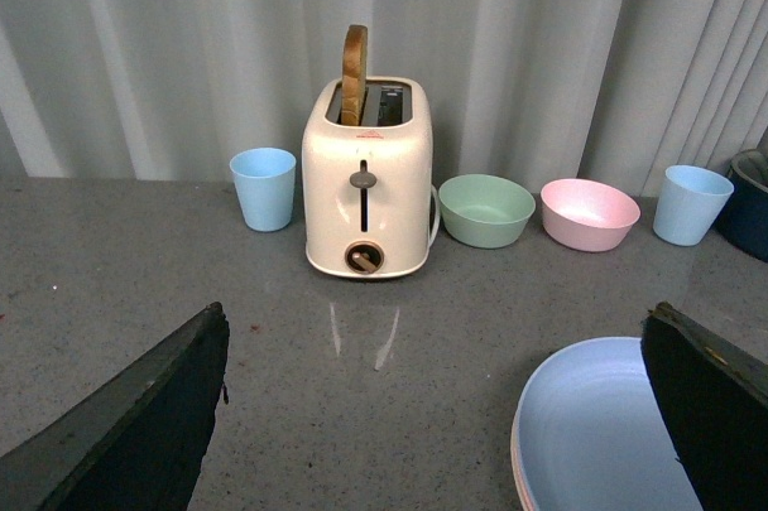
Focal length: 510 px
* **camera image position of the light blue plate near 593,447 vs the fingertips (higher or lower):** lower
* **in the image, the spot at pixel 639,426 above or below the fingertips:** below
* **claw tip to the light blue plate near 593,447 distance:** 13.7 in
